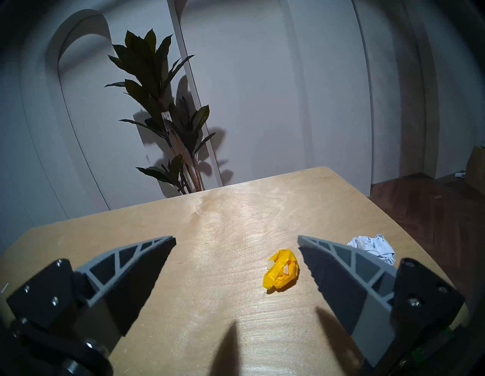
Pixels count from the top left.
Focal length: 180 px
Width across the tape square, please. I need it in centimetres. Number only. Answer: Not in this picture.
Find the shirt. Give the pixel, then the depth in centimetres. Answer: Shirt not visible.
Point to the white paper ball, then give the depth in centimetres. Answer: (373, 246), 18.6 centimeters
To grasp the yellow wad, what opening width is needed? I need it in centimetres. Number only. Answer: 4.5
